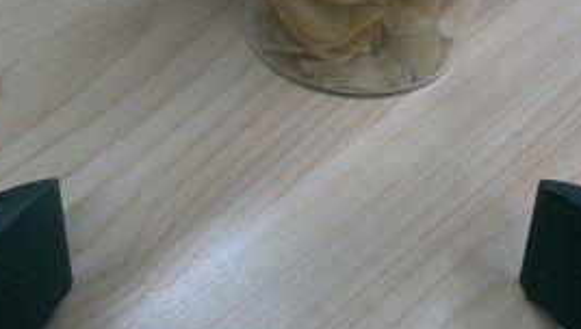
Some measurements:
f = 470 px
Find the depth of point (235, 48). 169mm.
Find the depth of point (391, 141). 148mm.
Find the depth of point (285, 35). 150mm.
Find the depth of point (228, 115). 151mm.
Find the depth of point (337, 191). 137mm.
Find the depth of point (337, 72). 152mm.
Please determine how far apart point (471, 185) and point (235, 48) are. 91mm.
